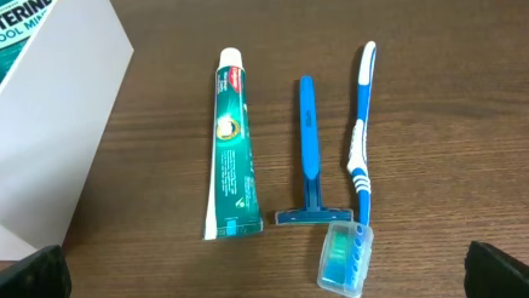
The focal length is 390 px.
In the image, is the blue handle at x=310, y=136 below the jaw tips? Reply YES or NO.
NO.

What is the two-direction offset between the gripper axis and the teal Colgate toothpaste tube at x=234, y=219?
The sideways and vertical offset from the gripper's axis to the teal Colgate toothpaste tube at x=234, y=219 is 1.3 cm to the left and 7.1 cm down.

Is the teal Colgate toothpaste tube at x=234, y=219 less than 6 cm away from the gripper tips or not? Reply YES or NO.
NO

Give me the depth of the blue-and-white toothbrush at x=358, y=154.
It's about 23.9 cm away.

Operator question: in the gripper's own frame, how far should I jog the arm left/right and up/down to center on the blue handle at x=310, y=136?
To center the blue handle at x=310, y=136 on the tool axis, the gripper moves 3.3 cm to the right and 4.1 cm down.

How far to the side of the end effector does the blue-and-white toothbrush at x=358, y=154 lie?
For the blue-and-white toothbrush at x=358, y=154: 6.1 cm to the right.

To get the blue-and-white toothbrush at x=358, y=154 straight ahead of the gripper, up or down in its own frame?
To aim directly at the blue-and-white toothbrush at x=358, y=154, the end effector must shift, in its own frame, down.

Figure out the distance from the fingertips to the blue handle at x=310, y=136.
I'd put it at 16.2 cm.

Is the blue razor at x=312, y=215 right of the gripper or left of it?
Should be right.

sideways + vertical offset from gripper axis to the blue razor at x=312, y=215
To line the gripper up with the blue razor at x=312, y=215 in its own frame, it should move 3.1 cm to the right and 7.0 cm down.

